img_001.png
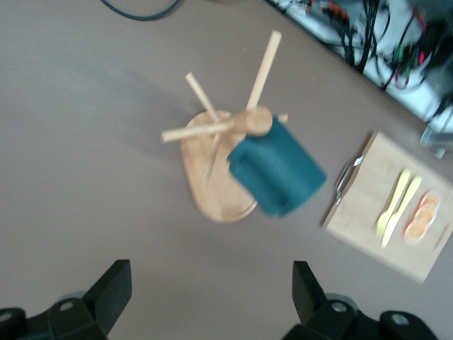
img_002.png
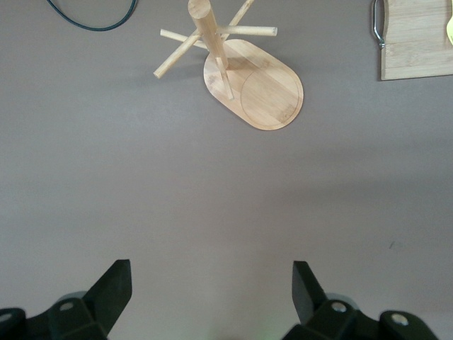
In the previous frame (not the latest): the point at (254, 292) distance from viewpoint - 59.1 centimetres
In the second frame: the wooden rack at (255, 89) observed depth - 56.5 centimetres
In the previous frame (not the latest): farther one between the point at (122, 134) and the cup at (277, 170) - The point at (122, 134)
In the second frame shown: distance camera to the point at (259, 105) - 57.0 centimetres
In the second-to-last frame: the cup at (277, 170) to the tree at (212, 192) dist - 25.4 centimetres
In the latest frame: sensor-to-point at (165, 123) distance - 59.7 centimetres
